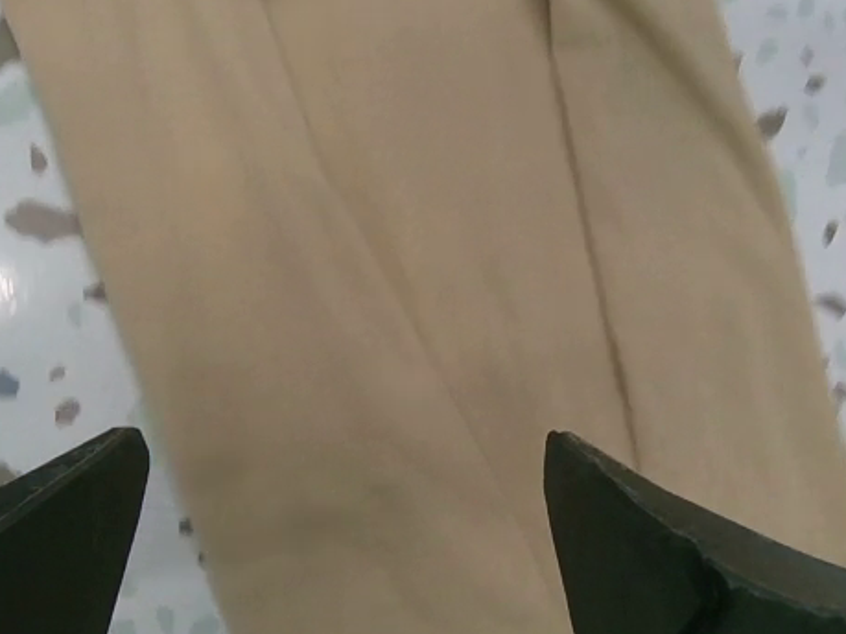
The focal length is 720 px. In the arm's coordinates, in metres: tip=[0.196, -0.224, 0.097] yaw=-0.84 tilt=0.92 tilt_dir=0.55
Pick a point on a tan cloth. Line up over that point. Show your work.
Tan cloth: at (417, 164)
Spot straight below the gripper: (288, 418)
Gap right in the picture ≈ 0.045 m
Gap up in the picture ≈ 0.089 m
Picture right, in the arm's axes = (cos(yaw), sin(yaw)) = (cos(-0.84), sin(-0.84)) = (0.667, -0.745)
Picture up, in the arm's axes = (-sin(yaw), cos(yaw)) = (0.745, 0.667)
Move = gap right * picture right + gap up * picture up = 0.045 * (0.667, -0.745) + 0.089 * (0.745, 0.667) = (0.096, 0.026) m
Goal = tip + move = (0.196, -0.224) + (0.096, 0.026) = (0.292, -0.198) m
Length of the move = sqrt(0.096^2 + 0.026^2) = 0.099 m
Lined up before moving (within 0.02 m)? 0.099 >= 0.02, so no
